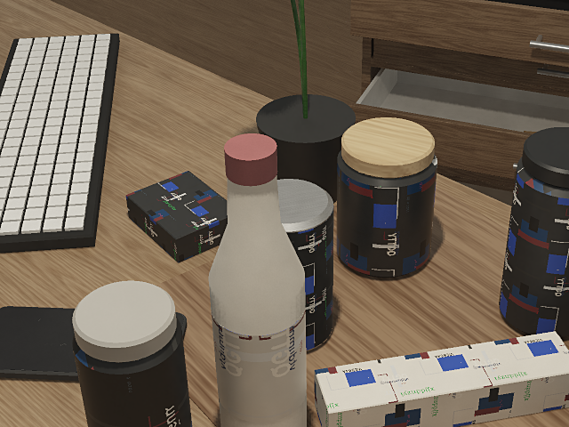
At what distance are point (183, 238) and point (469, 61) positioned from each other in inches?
41.64

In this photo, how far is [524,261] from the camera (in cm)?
72.6

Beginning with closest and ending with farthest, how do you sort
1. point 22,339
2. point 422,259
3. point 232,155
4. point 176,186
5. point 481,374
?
point 232,155, point 481,374, point 22,339, point 422,259, point 176,186

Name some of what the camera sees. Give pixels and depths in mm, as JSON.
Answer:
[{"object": "bottle", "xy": [258, 297], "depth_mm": 582}, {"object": "keyboard", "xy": [54, 140], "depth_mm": 997}]

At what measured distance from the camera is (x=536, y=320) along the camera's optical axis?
0.745 m

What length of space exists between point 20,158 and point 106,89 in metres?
0.163

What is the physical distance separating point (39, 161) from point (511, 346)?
0.503m

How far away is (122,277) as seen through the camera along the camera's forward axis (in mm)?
836

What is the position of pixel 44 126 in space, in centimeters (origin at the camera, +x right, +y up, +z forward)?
(-25.2, 9.1, 102.6)

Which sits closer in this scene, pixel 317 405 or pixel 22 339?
pixel 317 405

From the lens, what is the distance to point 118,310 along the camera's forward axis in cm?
57.5

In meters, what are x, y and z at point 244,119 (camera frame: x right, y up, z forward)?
(-0.043, 0.101, 1.058)

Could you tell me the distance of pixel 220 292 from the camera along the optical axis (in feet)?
1.940

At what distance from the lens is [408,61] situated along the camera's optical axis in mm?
1812

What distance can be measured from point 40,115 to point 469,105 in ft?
3.522

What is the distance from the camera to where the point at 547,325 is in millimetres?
744

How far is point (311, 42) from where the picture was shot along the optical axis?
2.729 meters

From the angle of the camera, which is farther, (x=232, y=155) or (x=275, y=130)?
(x=275, y=130)
